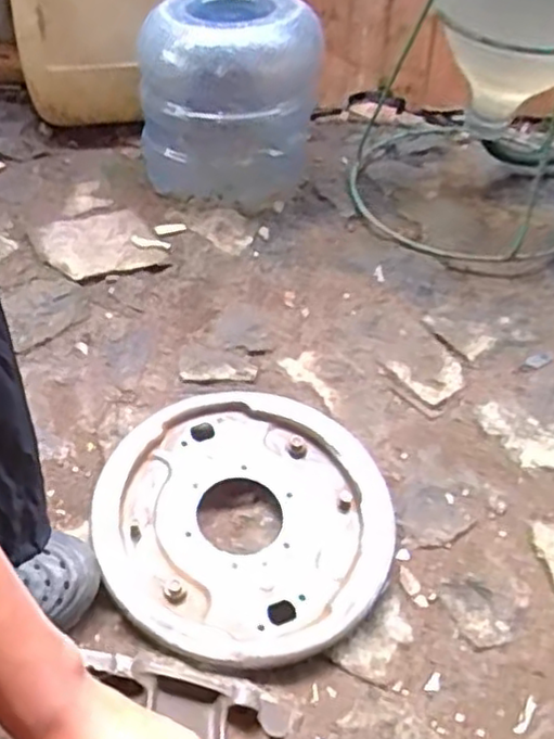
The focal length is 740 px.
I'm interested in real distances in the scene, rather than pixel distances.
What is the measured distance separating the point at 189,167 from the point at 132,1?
25.7 centimetres

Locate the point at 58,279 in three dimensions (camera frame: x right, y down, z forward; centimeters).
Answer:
(-30.8, -12.3, 100.0)

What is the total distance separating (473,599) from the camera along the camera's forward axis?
0.758 meters

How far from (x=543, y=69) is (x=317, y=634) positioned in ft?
2.408

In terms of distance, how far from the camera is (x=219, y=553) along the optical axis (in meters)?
0.730

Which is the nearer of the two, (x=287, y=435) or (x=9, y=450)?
(x=9, y=450)

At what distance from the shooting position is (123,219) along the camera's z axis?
1.095 metres

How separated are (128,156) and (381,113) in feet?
1.514

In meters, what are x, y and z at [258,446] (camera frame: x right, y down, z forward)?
(-0.025, 0.087, 0.806)

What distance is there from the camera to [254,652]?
66.7cm

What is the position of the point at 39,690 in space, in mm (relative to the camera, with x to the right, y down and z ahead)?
(-127, 172, 365)

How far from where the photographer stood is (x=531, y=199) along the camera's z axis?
119.5 centimetres

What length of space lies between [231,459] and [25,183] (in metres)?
0.644

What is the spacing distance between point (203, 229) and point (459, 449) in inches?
18.60

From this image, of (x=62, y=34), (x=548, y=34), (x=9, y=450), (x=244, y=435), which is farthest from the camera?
(x=62, y=34)

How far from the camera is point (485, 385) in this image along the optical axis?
37.73 inches

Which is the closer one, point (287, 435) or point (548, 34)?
point (287, 435)

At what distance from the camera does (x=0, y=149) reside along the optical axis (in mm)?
1184

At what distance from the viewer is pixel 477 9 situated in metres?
0.969

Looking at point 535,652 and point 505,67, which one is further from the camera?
point 505,67

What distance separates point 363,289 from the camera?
1053 mm

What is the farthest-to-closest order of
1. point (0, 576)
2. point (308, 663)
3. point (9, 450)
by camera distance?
point (308, 663) > point (9, 450) > point (0, 576)

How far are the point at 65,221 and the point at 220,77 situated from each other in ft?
0.960
